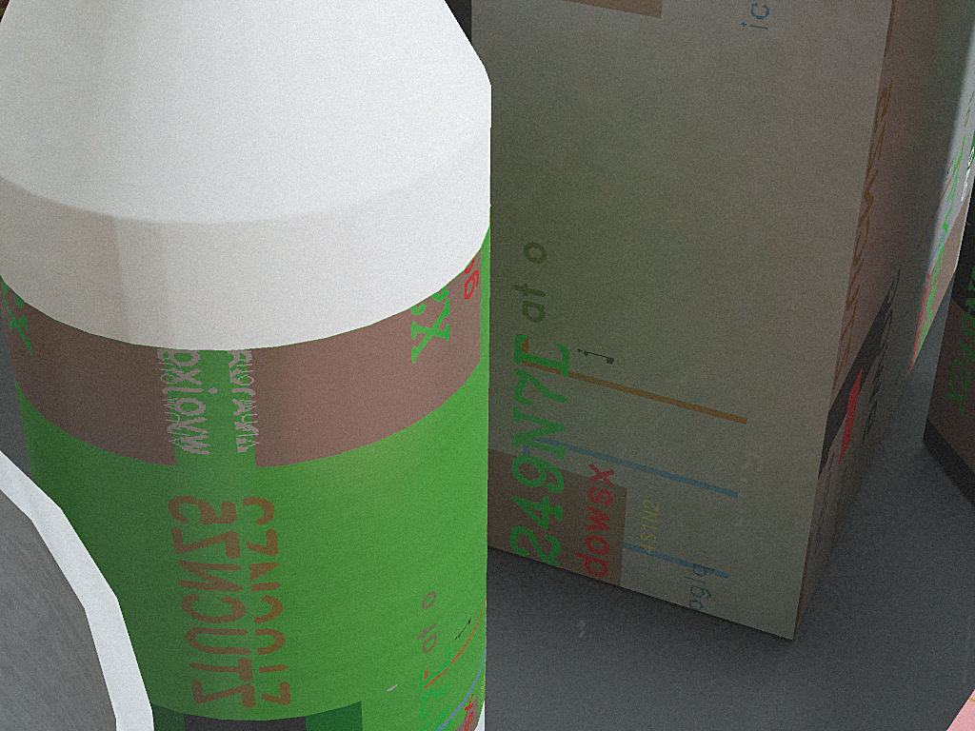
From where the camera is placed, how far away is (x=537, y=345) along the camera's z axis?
271 millimetres

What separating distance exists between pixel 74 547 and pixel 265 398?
34 millimetres

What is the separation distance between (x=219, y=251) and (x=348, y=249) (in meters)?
0.014

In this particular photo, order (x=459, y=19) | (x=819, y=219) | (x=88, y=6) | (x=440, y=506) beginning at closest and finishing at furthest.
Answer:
(x=88, y=6) < (x=440, y=506) < (x=819, y=219) < (x=459, y=19)

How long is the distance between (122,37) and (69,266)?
0.084 feet

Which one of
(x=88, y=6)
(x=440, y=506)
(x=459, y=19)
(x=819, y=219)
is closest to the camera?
(x=88, y=6)

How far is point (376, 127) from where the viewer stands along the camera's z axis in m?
0.177

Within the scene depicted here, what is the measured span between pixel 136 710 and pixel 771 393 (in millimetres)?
139

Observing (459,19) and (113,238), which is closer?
(113,238)

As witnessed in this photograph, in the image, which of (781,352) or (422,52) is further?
(781,352)

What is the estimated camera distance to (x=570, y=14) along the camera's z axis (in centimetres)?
23.7

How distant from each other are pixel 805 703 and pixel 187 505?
12.1 cm

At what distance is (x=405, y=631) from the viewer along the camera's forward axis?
0.706ft

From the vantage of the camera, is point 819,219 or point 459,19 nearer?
point 819,219

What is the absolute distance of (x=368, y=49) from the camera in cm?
17.7

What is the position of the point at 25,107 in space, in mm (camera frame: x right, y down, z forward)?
(-49, -27, 178)

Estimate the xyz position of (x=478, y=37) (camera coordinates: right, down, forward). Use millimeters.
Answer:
(-1, -48, 245)

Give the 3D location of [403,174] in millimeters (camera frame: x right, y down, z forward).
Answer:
(-9, -20, 179)

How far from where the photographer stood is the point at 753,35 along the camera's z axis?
22.7 cm

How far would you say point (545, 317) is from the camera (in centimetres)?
26.7

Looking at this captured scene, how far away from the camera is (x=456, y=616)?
0.225 m

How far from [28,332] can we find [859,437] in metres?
0.159

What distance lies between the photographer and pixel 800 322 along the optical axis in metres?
0.247
